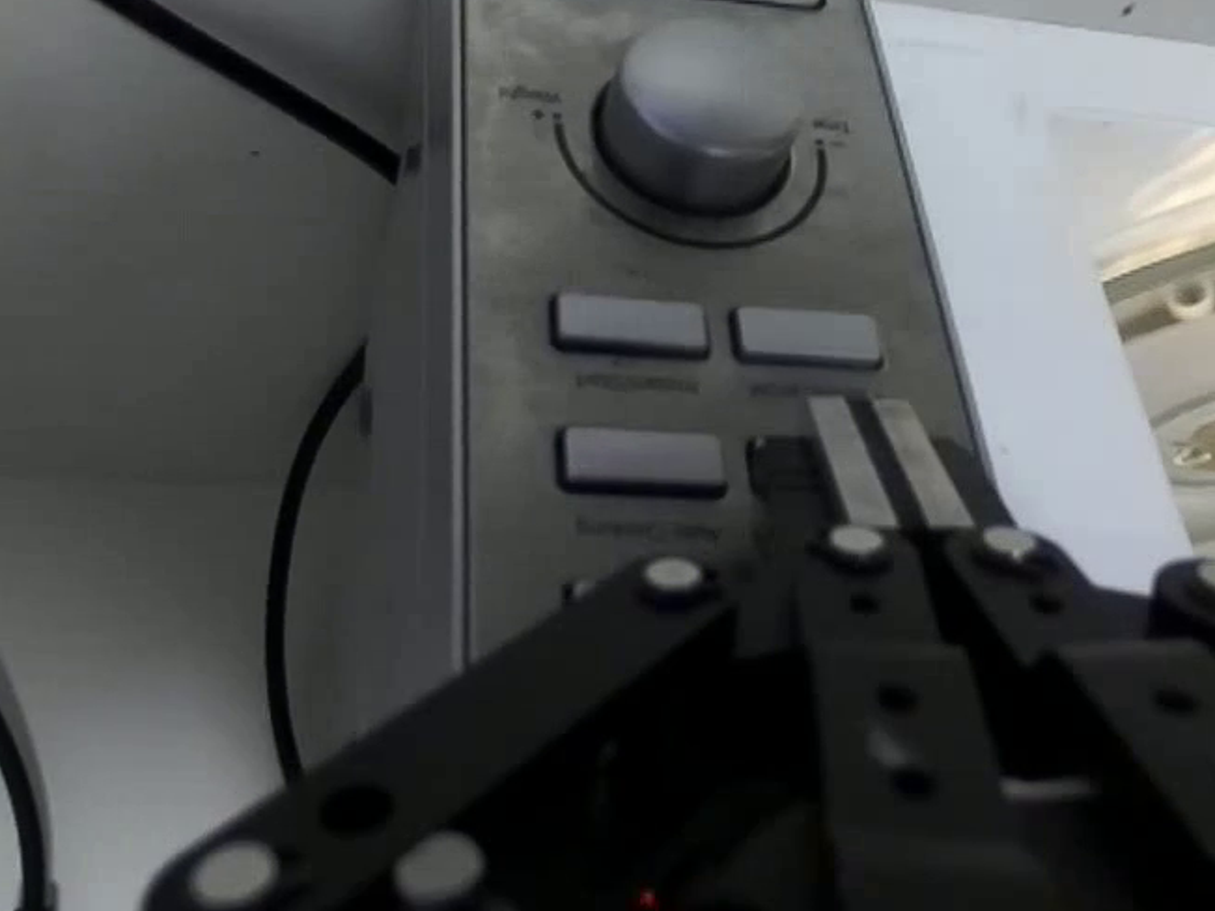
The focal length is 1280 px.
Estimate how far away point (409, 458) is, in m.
0.202
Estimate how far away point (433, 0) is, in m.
0.240
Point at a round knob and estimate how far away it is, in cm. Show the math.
Location: (698, 118)
Edges: (606, 85), (793, 148)
Size in pixels = sqrt((793 - 606)**2 + (148 - 85)**2) = 197 px
Actual size ~ 3.1 cm
Distance = focal length * actual size / size in pixels = 1280 * 3.1 / 197 = 20.1 cm
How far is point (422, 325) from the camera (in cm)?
19.9
